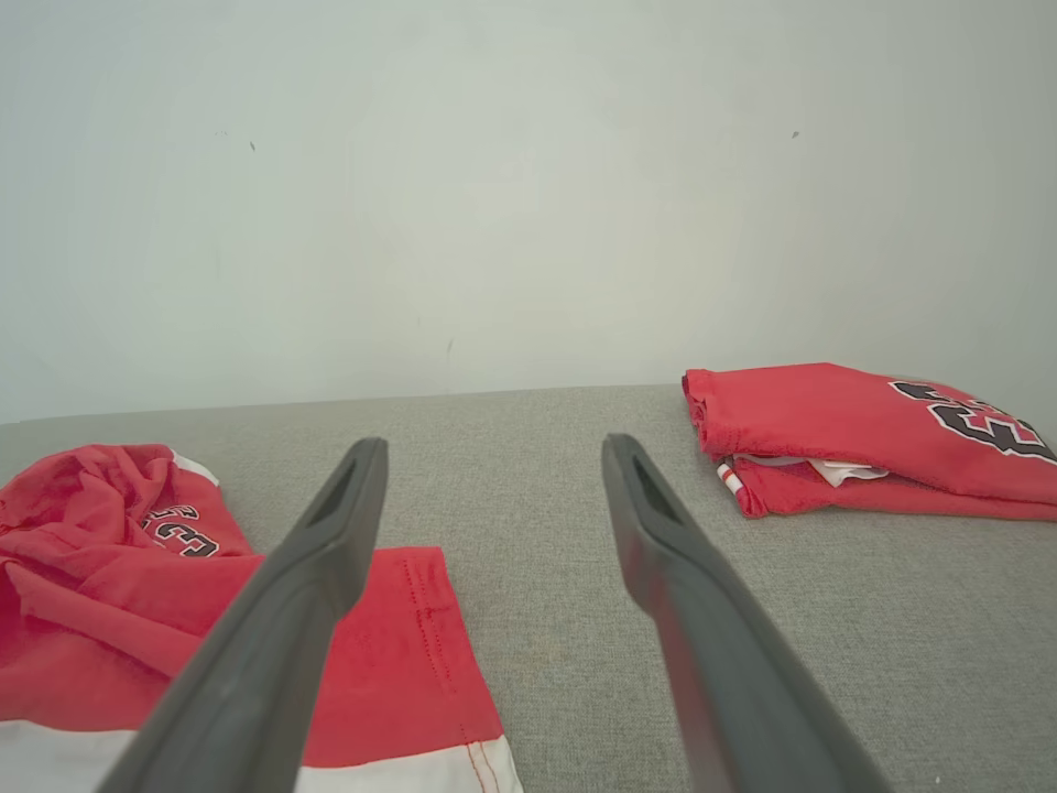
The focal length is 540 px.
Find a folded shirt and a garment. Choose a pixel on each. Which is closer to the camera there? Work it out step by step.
Folded shirt: at (856, 441), depth ~ 30.8 cm
Garment: at (84, 584), depth ~ 23.0 cm
Compare the depths: 23.0 < 30.8
Answer: garment
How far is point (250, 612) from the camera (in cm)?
7.0
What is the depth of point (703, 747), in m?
0.064
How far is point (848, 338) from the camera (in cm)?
61.2
